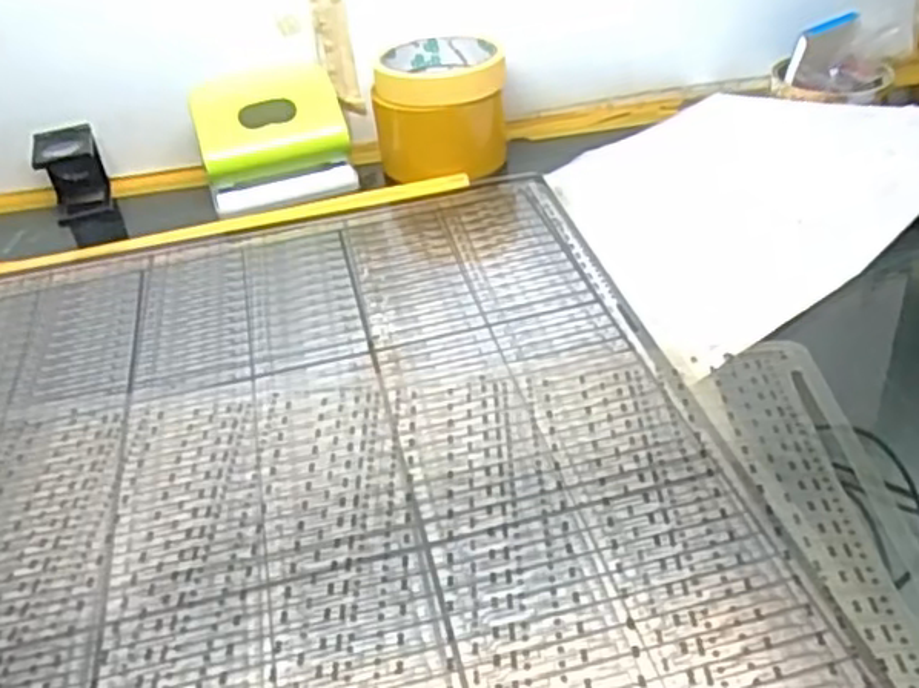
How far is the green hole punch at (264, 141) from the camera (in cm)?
60.5
